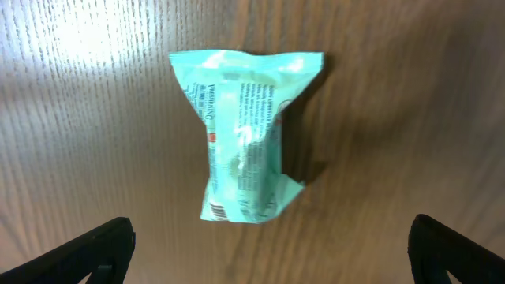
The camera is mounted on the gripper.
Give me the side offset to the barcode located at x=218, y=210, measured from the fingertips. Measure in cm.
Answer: 2.3cm to the left
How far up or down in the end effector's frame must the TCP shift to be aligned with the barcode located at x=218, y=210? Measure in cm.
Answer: 4.1cm down
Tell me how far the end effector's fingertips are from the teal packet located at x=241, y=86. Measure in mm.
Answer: approximately 79mm
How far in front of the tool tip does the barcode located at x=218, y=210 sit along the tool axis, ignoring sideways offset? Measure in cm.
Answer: approximately 6.0cm
